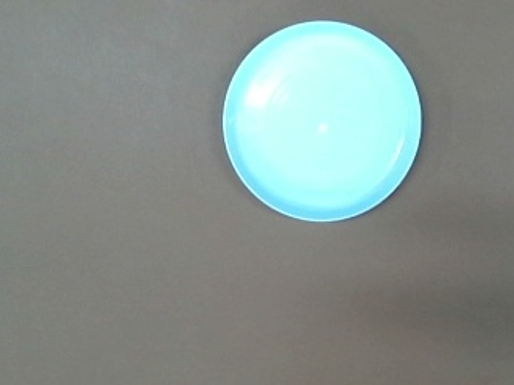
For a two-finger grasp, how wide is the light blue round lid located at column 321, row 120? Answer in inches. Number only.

7.3

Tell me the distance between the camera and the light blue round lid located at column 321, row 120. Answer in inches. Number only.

22.7

